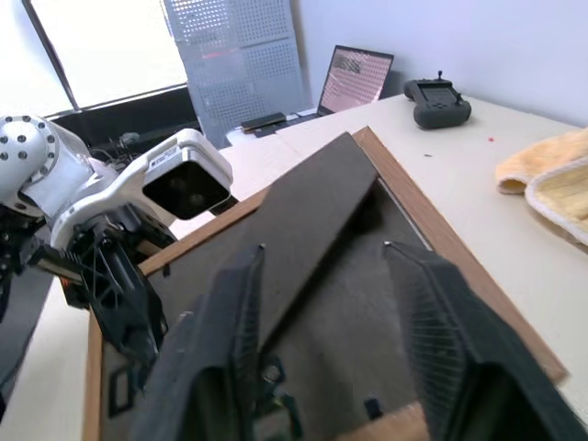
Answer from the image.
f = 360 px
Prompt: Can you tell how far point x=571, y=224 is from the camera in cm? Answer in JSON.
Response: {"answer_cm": 34.0}

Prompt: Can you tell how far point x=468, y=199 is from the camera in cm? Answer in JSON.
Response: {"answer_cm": 42.9}

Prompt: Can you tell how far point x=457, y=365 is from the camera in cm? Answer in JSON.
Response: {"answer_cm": 6.2}

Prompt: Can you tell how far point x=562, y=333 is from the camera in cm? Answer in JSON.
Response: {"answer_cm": 26.8}

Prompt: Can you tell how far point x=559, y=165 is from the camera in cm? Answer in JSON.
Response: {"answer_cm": 37.4}

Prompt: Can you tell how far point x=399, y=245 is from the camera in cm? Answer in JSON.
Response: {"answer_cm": 9.2}

